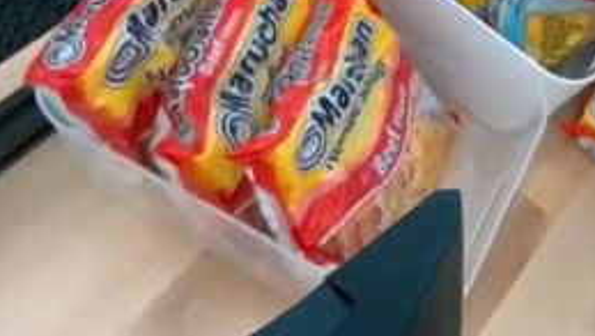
Q1. What's the camera depth reading for the point at (472,146) in m? No need to be exact.
A1. 0.42 meters

Q2. For this image, determine the depth of the point at (467,166). In m, please. No need to be exact.
A2. 0.42 meters

Q3. What's the camera's distance to the point at (557,178) in m? No need to be exact.
A3. 0.42 meters

Q4. Who's farther from the camera here, the point at (97,275) or the point at (111,42)?
A4. The point at (97,275)

Q5. Please tell me the depth of the point at (403,327) as seen from the camera. In m, please. No need to be exact.
A5. 0.07 meters

Q6. Looking at this photo, what's the depth of the point at (21,258) in m? No need to be exact.
A6. 0.37 meters

Q7. Find the real distance, not the image one, between the point at (111,42) and the point at (557,178). In m, please. No need to be exact.
A7. 0.26 meters

